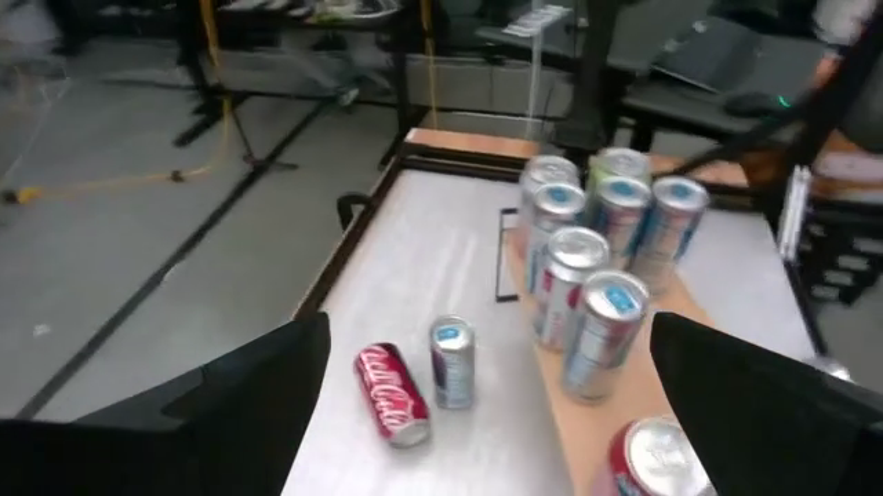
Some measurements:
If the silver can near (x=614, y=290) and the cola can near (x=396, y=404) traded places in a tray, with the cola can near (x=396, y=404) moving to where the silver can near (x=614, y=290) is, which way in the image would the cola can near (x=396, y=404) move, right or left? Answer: Right.
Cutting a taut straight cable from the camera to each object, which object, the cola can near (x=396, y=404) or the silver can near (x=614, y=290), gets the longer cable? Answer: The cola can.
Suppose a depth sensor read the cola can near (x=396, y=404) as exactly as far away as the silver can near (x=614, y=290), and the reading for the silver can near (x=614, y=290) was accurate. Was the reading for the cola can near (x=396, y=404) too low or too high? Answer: Too low.
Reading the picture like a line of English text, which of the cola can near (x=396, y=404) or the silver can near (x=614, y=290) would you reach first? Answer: The cola can.
